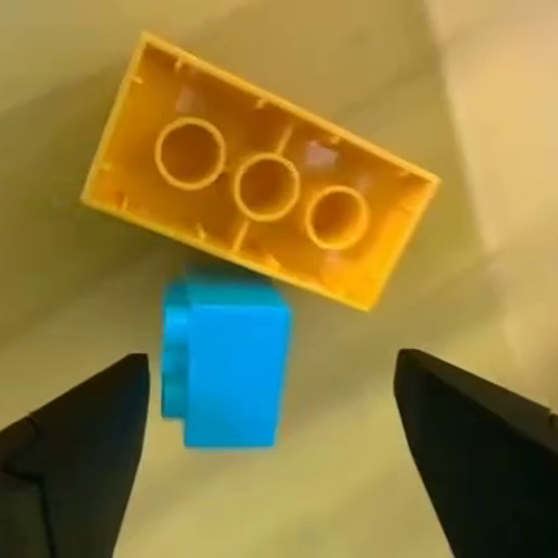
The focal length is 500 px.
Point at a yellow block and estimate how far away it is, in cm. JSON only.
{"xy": [225, 169], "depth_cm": 9.7}
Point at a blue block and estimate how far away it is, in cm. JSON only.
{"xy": [228, 312], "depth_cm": 9.5}
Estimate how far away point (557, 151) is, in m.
0.13
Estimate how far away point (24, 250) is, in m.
0.12
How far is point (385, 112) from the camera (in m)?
0.12
